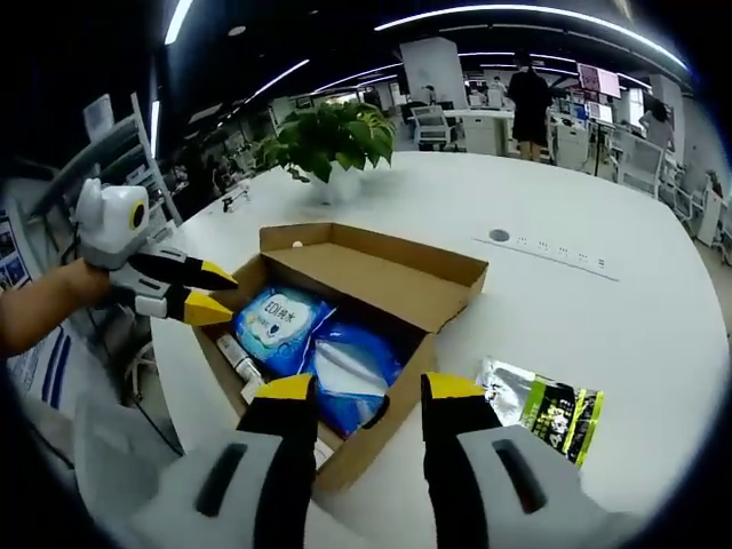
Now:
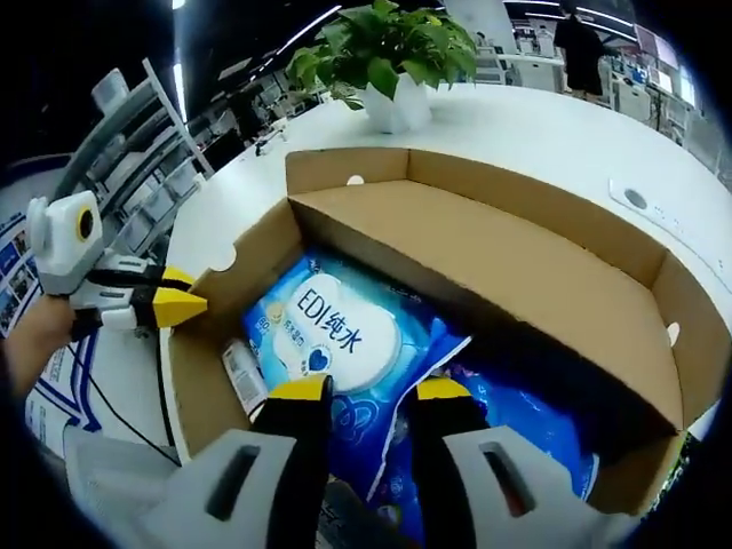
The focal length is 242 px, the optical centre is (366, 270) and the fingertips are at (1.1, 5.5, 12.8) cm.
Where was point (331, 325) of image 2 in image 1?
[281, 314]
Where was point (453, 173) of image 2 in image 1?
[355, 238]
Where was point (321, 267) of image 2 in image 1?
[278, 291]
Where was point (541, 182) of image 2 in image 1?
[402, 240]
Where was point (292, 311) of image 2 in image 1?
[261, 312]
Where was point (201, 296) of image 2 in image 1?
[226, 308]
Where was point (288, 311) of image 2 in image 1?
[259, 313]
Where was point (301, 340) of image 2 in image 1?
[266, 323]
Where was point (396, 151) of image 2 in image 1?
[323, 225]
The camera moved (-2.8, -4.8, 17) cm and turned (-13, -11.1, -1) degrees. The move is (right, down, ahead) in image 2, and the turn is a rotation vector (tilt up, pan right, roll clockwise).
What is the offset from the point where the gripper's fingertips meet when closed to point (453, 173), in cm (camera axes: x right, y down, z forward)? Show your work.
In image 1: (355, 238)
Lens distortion: too large to triangulate
Estimated depth ≈ 22.1 cm
Right of the camera ≈ 8.9 cm
Down from the camera ≈ -9.9 cm
Offset = (right, down, depth) − fingertips = (8.9, -9.9, 22.1) − (1.1, 5.5, 12.8) = (7.8, -15.4, 9.3) cm
Between the fingers? no
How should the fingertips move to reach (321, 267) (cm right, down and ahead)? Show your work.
In image 1: (278, 291)
Lens distortion: too large to triangulate
Estimated depth ≈ 19.8 cm
Right of the camera = (x − centre x) × depth ÷ focal length = (321 − 366) × 19.8 ÷ 242 = -3.7 cm
Down from the camera = (y − centre y) × depth ÷ focal length = (267 − 270) × 19.8 ÷ 242 = -0.2 cm
Offset = (right, down, depth) − fingertips = (-3.7, -0.2, 19.8) − (1.1, 5.5, 12.8) = (-4.8, -5.7, 7.0) cm
Between the fingers? no
